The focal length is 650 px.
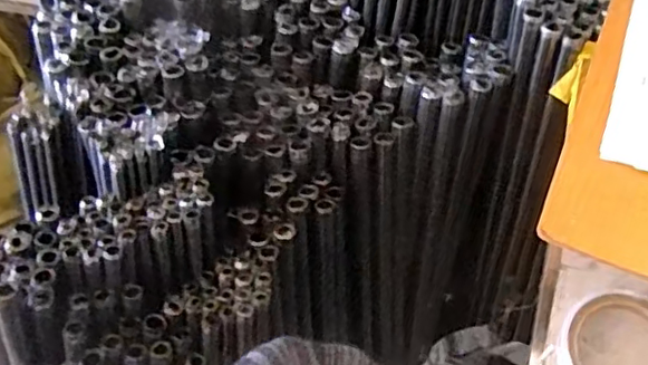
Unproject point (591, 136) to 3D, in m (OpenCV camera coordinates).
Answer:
(0.197, -0.034, 0.466)

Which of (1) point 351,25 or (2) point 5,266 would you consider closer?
(2) point 5,266

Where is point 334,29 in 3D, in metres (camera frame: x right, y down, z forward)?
(0.012, -0.177, 0.760)

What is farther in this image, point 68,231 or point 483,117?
point 483,117

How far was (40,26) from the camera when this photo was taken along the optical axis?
776 millimetres

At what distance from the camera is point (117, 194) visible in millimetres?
638

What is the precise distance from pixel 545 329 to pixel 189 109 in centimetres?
44.4

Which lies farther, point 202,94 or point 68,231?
point 202,94

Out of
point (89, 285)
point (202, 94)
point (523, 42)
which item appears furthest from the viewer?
point (202, 94)

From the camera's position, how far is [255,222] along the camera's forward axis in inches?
26.27

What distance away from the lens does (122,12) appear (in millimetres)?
768

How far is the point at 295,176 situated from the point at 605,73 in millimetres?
330

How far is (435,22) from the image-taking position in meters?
0.761

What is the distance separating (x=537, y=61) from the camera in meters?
0.667

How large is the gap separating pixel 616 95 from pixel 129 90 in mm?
493

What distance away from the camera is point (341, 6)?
0.774m

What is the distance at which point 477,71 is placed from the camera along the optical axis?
2.295 ft

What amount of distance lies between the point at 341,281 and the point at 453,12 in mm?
339

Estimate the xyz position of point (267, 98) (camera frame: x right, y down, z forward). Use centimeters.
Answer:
(-6.4, -9.5, 74.7)

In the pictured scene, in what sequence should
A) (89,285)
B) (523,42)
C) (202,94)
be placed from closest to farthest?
(89,285) → (523,42) → (202,94)

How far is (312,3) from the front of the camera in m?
0.769

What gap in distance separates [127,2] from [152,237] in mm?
312
